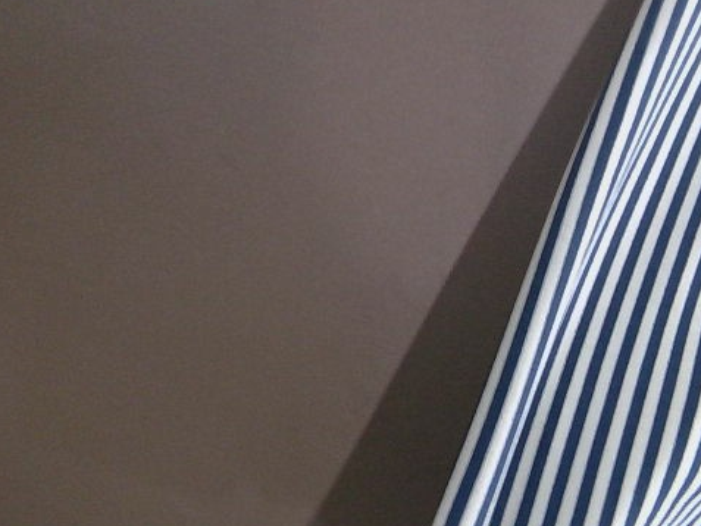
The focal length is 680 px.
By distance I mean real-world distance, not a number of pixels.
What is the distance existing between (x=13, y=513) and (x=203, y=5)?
0.151m

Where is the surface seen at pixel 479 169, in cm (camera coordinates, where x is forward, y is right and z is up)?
(19.7, 3.7, 2.7)

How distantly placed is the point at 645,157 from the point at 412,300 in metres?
0.079

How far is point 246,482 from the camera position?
18.9 cm

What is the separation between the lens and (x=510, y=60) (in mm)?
200

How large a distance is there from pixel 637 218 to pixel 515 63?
5.7 centimetres

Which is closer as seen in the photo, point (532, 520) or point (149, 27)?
point (532, 520)

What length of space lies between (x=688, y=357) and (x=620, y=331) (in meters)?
0.021

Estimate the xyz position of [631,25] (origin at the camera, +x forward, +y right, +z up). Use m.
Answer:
(0.200, 0.083, 0.070)

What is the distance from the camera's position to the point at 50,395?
19.1 centimetres

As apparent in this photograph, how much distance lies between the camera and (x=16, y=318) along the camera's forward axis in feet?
0.633

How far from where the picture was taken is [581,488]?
180mm

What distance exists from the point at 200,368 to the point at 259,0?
0.106m

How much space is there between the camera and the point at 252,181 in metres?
0.197

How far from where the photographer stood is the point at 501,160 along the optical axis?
0.197m

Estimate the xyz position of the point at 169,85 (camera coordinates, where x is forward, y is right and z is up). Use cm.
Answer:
(19.9, -5.1, 5.0)

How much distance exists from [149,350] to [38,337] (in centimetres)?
3.0

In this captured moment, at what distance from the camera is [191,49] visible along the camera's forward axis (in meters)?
0.200

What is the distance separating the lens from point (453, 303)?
19.3cm
